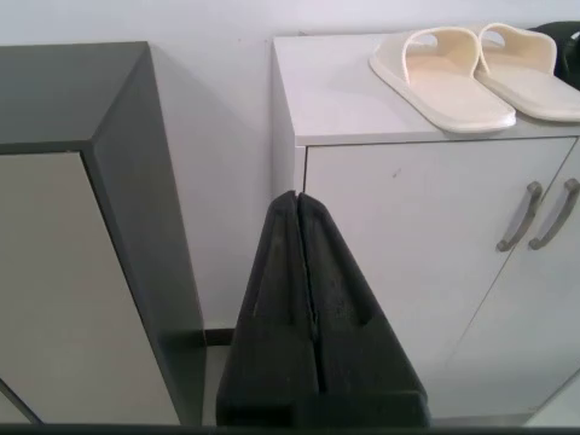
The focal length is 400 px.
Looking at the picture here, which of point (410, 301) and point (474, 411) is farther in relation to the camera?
point (474, 411)

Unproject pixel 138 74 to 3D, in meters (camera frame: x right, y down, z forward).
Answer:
(-0.174, -0.164, 0.442)

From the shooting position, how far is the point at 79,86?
0.39 m

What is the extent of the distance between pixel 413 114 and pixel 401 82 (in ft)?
0.14

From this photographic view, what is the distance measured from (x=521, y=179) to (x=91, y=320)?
1.603ft

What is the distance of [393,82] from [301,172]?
13.1 cm

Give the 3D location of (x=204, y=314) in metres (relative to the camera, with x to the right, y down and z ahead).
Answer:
(-0.193, 0.220, 0.876)

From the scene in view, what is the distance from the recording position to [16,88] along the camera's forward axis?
0.38 metres

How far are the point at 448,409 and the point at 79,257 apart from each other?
2.243 ft

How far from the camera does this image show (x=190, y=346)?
73.6 cm

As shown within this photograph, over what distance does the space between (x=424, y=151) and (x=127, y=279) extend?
328mm

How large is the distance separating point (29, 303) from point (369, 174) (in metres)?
0.40

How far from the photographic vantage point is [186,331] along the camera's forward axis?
70.2 cm

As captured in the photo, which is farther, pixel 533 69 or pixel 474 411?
pixel 474 411

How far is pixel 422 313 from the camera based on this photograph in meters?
0.52

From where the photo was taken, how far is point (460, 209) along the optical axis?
393 mm

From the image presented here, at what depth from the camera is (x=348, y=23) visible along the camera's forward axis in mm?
503

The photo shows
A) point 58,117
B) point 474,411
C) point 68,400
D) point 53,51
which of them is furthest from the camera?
point 474,411

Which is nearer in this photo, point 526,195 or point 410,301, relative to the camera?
point 526,195

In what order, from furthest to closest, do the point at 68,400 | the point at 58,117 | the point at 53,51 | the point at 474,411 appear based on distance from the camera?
1. the point at 474,411
2. the point at 68,400
3. the point at 53,51
4. the point at 58,117

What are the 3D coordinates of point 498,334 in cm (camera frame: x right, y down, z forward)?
(29.0, 16.3, 56.4)

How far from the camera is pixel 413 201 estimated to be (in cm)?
38.0

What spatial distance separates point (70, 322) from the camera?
459 millimetres
